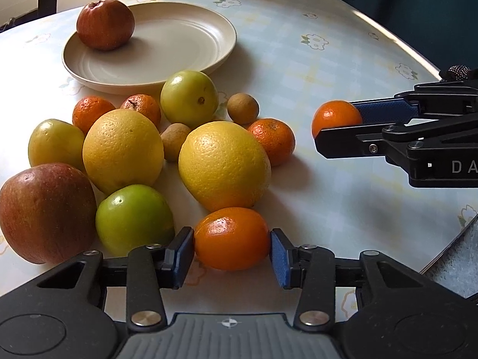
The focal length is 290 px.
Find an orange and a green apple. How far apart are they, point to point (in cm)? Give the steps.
Orange: pixel (232, 238), depth ≈ 13.8 cm
Green apple: pixel (189, 97), depth ≈ 20.8 cm
Offset across the image ≈ 9.2 cm
Depth offset = 20.8 - 13.8 = 7.0 cm
Distance = √(offset across the image² + depth offset²) = √(9.2² + 7.0²) = 11.6 cm
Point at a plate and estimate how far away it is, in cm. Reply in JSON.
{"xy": [174, 37], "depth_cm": 31.9}
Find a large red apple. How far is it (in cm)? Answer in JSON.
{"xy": [104, 23], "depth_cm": 26.2}
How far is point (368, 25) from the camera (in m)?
0.44
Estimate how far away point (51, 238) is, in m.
0.13
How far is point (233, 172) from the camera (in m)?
0.16
